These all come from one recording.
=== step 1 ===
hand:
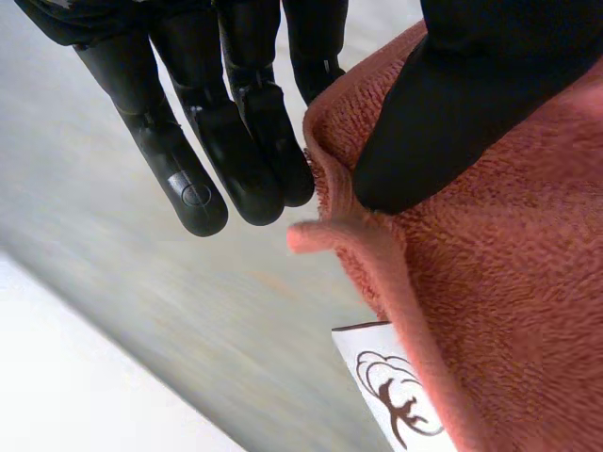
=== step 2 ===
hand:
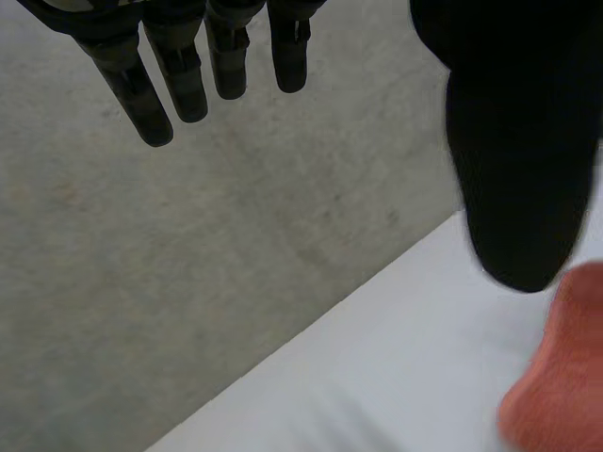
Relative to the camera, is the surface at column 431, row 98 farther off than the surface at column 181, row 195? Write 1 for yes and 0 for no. 1
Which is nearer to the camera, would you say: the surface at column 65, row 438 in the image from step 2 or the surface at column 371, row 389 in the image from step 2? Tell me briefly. The surface at column 371, row 389 in the image from step 2 is nearer.
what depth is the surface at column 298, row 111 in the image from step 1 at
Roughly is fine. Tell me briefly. Estimated at 57cm.
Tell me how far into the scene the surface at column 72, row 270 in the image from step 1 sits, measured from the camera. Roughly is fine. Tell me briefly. 64cm from the camera.
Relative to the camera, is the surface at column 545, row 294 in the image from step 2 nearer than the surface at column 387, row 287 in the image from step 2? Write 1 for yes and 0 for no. 1
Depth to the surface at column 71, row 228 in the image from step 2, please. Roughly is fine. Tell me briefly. Approximately 57cm.
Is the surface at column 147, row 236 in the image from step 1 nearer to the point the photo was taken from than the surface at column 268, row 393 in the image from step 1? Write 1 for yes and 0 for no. 0
